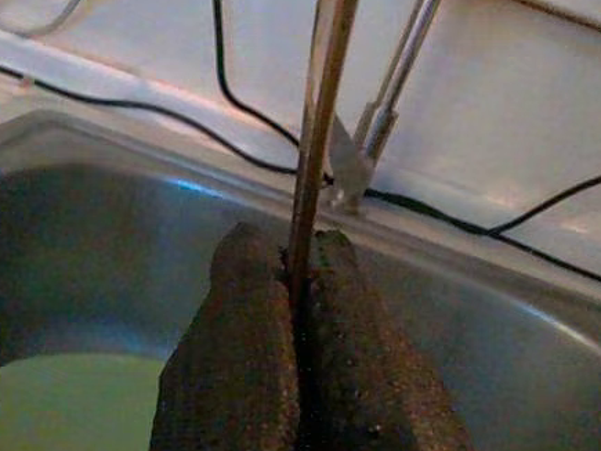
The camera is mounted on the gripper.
more distant: point (170, 394) or point (471, 234) = point (471, 234)
point (329, 270) z-depth = 8.1cm
farther item, the thin metal handle at (330, 61) vs point (149, 53) = point (149, 53)
larger camera distance point (427, 393) or point (466, 127) = point (466, 127)
measured distance point (471, 234) to point (427, 393) = 47.1cm
point (355, 226) depth estimate = 44.7cm
